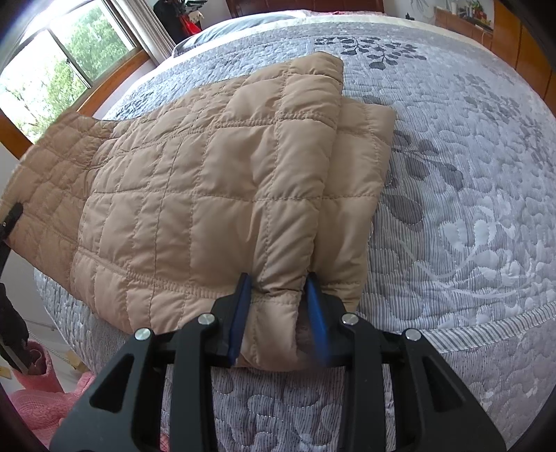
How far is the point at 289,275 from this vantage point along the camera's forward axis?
0.346 feet

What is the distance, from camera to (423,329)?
0.319 feet

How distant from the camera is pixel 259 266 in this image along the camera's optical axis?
0.366 ft

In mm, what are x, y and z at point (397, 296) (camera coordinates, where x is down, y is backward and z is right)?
(42, -110, 72)

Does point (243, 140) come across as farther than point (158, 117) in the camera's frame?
No

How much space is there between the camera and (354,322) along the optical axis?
0.073 meters

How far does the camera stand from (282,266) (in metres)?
0.107

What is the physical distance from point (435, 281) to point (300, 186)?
106 mm

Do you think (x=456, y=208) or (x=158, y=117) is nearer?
(x=456, y=208)

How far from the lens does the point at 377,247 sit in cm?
12.7

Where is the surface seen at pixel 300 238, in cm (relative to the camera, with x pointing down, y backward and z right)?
(0.5, -10.6, 1.1)

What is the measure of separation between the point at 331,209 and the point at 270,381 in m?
0.111

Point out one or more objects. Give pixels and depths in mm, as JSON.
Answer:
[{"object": "tan quilted jacket", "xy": [215, 195], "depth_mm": 123}]

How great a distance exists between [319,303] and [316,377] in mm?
58

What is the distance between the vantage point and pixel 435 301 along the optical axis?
0.099 metres

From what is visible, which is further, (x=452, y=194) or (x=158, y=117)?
(x=158, y=117)

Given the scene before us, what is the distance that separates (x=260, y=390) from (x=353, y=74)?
0.332 m

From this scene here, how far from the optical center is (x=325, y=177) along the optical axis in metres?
0.115
